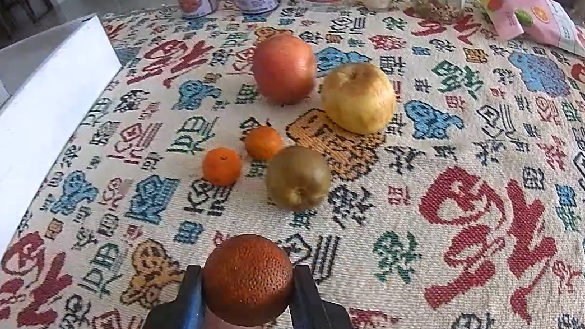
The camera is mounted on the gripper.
If you scanned the image starting at its right edge, which would you reach last, the rough orange fruit at 248,279 or the yellow apple at 357,97? Return JSON.
Answer:
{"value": "the rough orange fruit"}
If a portrait-mode effect kept the foreground crisp and blurred the background, which of the red apple at 284,68 or the rough orange fruit at 248,279 would end up blurrier? Return JSON.
Answer:
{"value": "the red apple"}
If the robot grabbed the yellow apple at 357,97 when it meant to grab the rough orange fruit at 248,279, did it err to the right or left? Return JSON.
Answer:
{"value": "right"}
In a depth map where nearer surfaces are rendered brighter, which of the greenish pear at 298,176 or the rough orange fruit at 248,279 would appear darker? Return JSON.
Answer:
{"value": "the greenish pear"}
